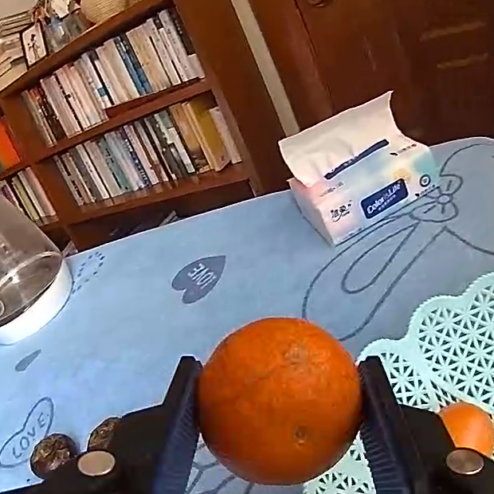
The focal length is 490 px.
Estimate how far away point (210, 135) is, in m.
1.31
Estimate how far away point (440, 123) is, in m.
1.27
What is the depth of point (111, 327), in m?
0.48
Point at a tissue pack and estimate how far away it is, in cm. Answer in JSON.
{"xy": [354, 166], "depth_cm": 45.8}
